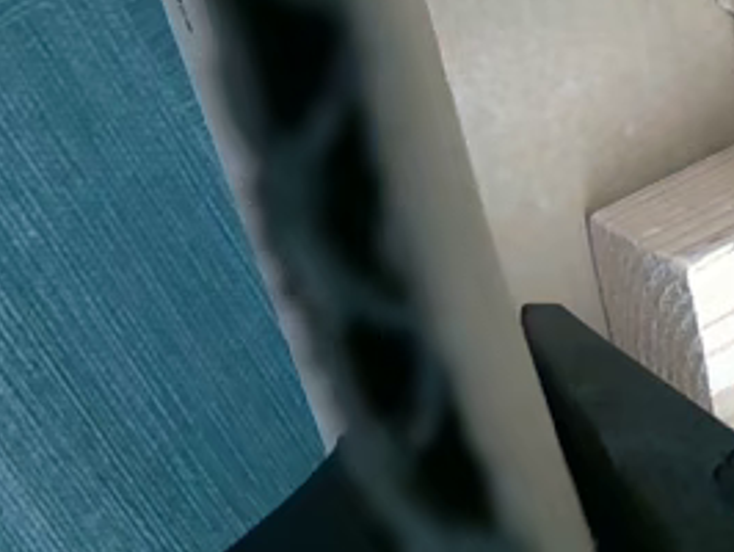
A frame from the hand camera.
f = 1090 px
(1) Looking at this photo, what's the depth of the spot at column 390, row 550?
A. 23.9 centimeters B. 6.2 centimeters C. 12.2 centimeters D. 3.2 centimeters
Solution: B. 6.2 centimeters
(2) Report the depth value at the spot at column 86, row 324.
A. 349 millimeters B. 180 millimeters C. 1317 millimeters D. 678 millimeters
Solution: A. 349 millimeters
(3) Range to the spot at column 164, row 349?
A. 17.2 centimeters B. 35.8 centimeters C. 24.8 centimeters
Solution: B. 35.8 centimeters
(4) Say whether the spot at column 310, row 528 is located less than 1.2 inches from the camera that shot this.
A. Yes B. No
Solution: B. No
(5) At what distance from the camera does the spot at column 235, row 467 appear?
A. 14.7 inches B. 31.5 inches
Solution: A. 14.7 inches
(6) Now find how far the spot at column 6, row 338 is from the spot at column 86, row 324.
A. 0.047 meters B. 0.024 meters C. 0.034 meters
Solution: B. 0.024 meters
